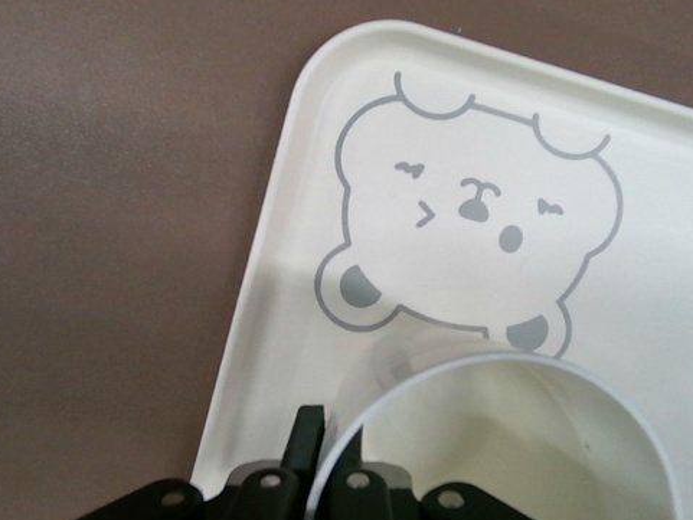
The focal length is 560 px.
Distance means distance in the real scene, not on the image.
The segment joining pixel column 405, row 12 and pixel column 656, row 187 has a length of 108 millimetres.
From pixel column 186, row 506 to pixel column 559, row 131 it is 162 millimetres.
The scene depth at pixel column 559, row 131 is 192 millimetres.
